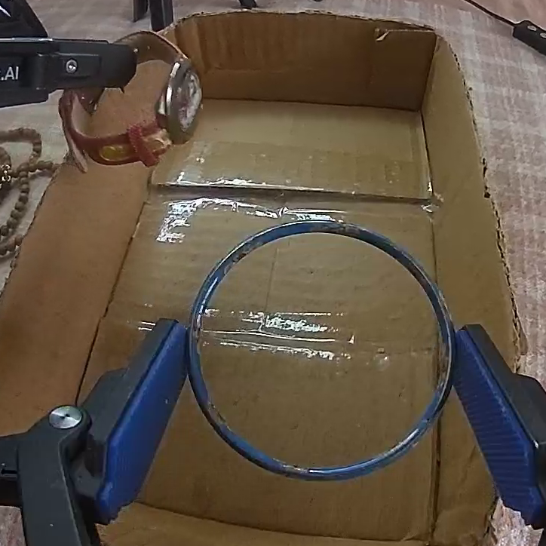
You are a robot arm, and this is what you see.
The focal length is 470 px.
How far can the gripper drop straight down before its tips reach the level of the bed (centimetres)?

7

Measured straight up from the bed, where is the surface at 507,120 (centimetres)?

0

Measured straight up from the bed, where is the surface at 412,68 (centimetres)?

4

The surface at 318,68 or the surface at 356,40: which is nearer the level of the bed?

surface at 318,68

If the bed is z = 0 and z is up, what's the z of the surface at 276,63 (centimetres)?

3

